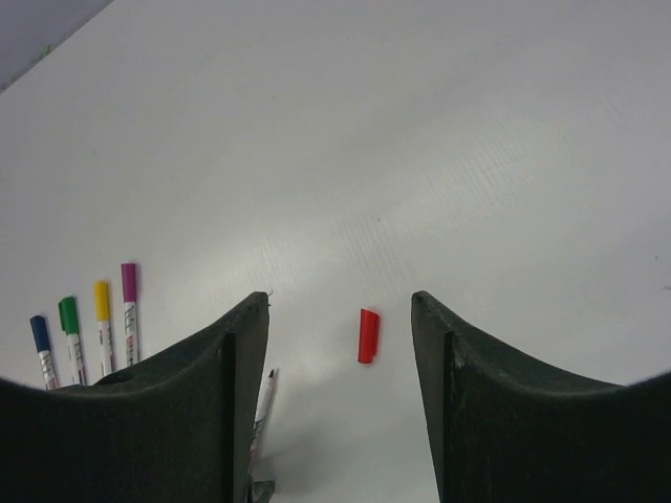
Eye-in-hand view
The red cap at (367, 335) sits 17.7 cm from the gripper's fingertips.
